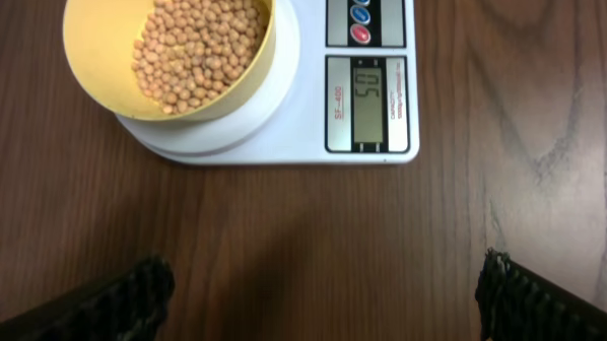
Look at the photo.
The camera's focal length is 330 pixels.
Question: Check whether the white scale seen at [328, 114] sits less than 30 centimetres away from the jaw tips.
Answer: yes

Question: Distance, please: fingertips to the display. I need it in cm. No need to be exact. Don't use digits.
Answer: fifteen centimetres

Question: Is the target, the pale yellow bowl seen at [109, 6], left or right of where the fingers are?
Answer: left

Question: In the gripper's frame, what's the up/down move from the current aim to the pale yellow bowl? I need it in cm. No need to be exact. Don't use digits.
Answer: up: seven centimetres

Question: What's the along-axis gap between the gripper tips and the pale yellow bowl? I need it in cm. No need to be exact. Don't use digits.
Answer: fourteen centimetres

